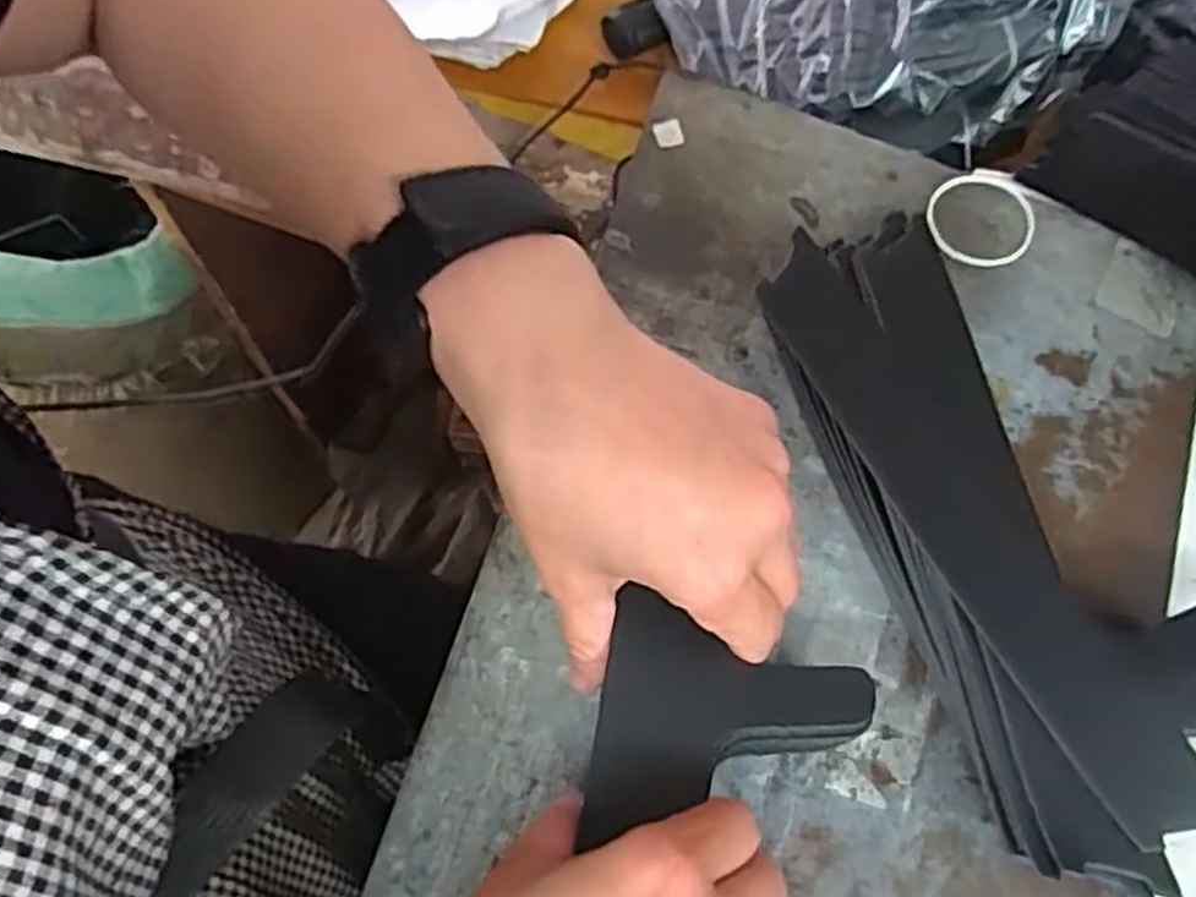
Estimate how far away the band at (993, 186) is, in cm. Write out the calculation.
Opposite edges: (924, 218), (1036, 218)
Real size ≈ 4.8 cm
Size in pixels = 1036 - 924 = 112 px
Focal length ≈ 920 px
Distance from the camera = focal length × real size / size in pixels = 920 × 4.8 / 112 = 39.4 cm
